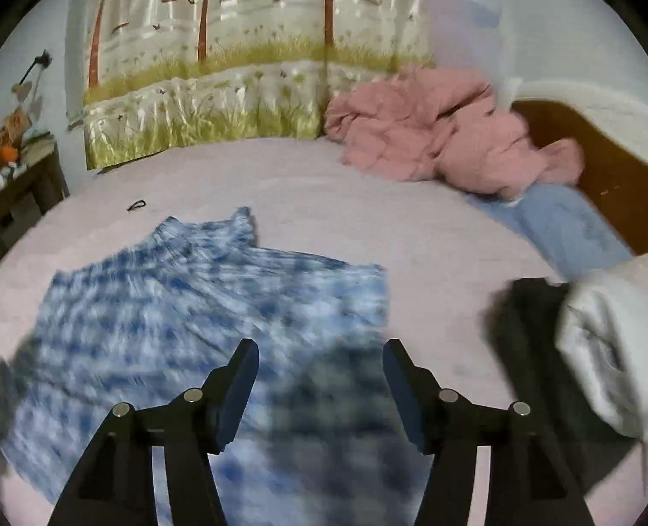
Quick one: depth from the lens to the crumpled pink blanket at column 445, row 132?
24.3 inches.
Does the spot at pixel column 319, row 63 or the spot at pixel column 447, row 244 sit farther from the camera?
The spot at pixel column 319, row 63.
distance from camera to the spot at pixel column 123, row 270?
13.7 inches.
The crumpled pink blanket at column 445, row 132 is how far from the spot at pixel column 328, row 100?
19.6 inches.
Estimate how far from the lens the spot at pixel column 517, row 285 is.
10.5 inches.
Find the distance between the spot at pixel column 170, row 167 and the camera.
30.1 inches.
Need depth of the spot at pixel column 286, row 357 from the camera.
10.4 inches.
